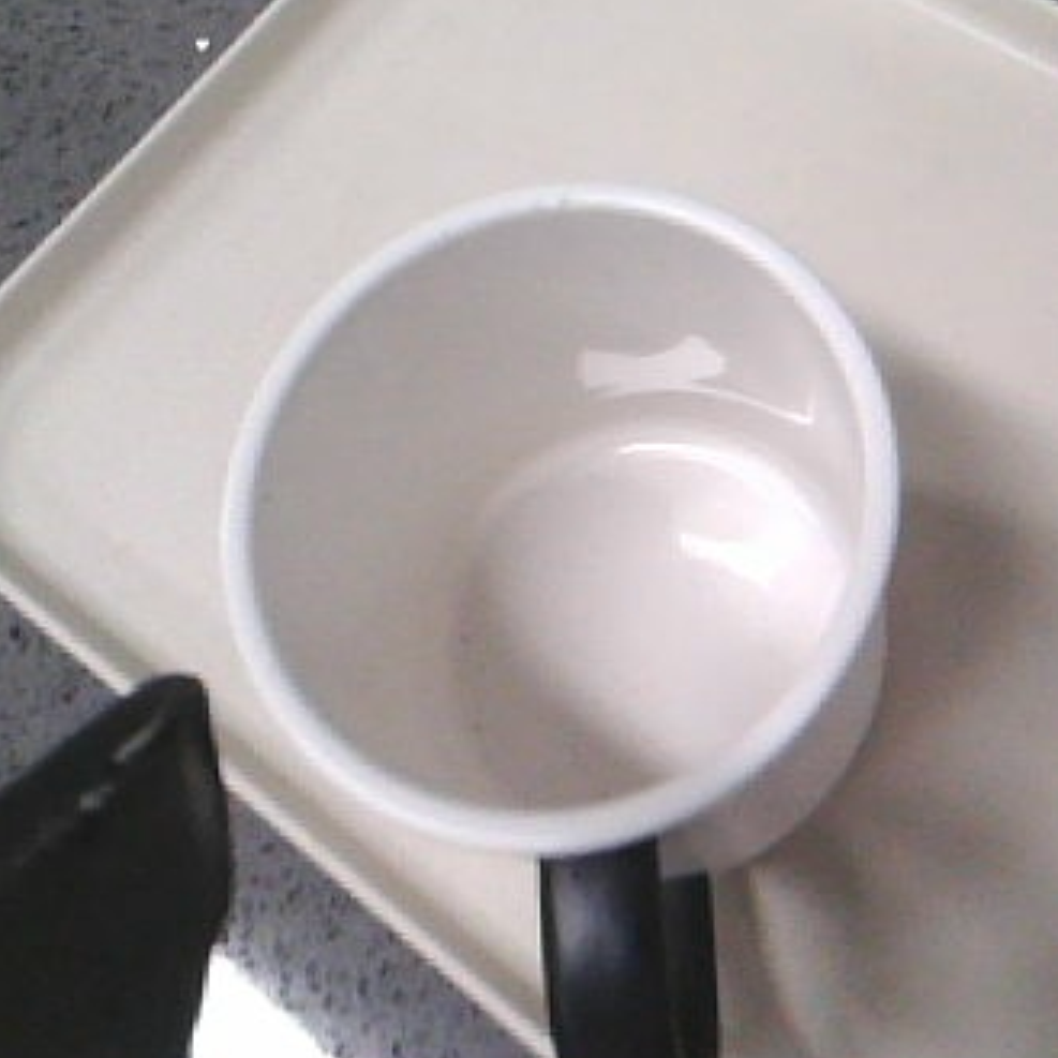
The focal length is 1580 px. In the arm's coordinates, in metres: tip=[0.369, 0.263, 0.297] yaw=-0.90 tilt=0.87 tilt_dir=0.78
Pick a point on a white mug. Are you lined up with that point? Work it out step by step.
White mug: at (561, 522)
Where the gripper would land if lowered vertically: (909, 1022)
Error right in the image ≈ -0.060 m
Error up in the image ≈ 0.090 m
Image right, in the arm's axes = (cos(yaw), sin(yaw)) = (cos(-0.90), sin(-0.90)) = (0.622, -0.783)
Image up, in the arm's axes = (-sin(yaw), cos(yaw)) = (0.783, 0.622)
Move = error right × image right + error up × image up = -0.060 × (0.622, -0.783) + 0.090 × (0.783, 0.622) = (0.033, 0.103) m
Target = tip + move = (0.369, 0.263) + (0.033, 0.103) = (0.402, 0.366) m
Distance to move = √(0.033² + 0.103²) = 0.108 m
Lined up (within 0.02 m)? 0.108 ≥ 0.02, so no
